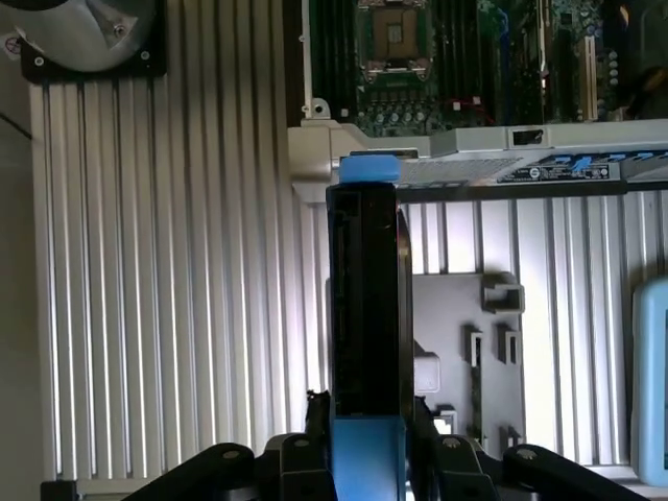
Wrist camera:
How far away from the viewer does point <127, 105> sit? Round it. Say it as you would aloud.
forty-six centimetres
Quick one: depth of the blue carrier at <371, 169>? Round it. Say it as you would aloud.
twelve centimetres
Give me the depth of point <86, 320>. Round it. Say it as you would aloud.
forty-six centimetres
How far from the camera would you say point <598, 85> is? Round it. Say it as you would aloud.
forty-three centimetres
